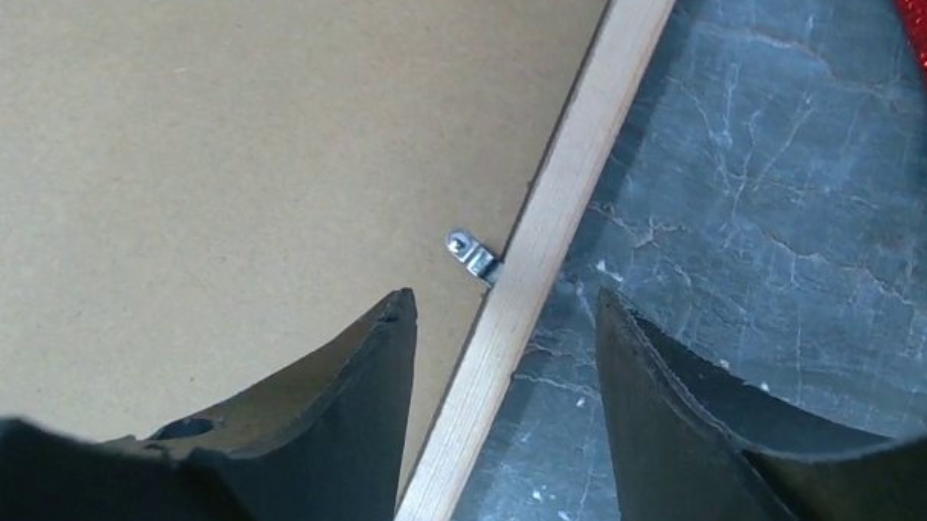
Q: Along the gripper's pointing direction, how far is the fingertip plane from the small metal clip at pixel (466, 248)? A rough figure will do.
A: 4 centimeters.
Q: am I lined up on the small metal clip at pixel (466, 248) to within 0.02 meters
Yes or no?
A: No.
